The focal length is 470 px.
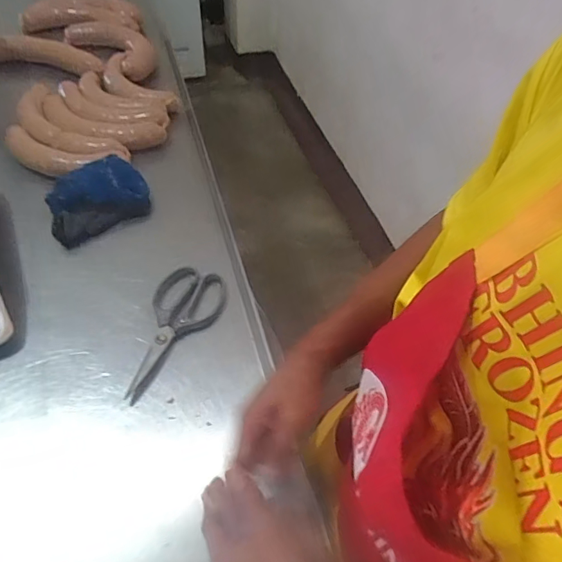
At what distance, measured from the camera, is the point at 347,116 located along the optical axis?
1.844 meters

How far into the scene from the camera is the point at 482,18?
125.3 centimetres

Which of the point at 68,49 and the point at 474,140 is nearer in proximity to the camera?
the point at 68,49

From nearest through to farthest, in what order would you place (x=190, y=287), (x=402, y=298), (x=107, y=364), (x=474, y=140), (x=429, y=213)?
(x=402, y=298) < (x=107, y=364) < (x=190, y=287) < (x=474, y=140) < (x=429, y=213)

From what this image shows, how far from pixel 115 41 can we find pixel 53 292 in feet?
2.266

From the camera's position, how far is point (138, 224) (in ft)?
2.453

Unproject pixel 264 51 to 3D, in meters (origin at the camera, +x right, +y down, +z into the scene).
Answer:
(-0.093, -1.298, 2.689)

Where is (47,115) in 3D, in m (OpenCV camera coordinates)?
(-0.419, -0.298, 0.854)

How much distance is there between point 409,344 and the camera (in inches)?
13.39

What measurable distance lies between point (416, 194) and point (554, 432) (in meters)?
1.734

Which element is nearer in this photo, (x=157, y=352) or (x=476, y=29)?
(x=157, y=352)

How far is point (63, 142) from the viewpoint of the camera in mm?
814

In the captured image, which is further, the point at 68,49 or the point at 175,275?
the point at 68,49

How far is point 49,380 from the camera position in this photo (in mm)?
582

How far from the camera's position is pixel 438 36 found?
132.5 cm

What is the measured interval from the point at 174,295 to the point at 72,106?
47.2 centimetres

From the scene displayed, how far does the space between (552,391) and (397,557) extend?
6.70 inches

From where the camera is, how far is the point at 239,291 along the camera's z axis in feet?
2.184

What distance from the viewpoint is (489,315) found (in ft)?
0.863

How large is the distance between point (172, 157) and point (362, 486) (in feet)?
2.271

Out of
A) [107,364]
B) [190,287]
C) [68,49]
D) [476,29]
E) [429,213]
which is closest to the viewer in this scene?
[107,364]

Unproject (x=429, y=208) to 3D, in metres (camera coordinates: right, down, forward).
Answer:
(0.589, -0.286, 1.879)

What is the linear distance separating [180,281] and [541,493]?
53.4 centimetres
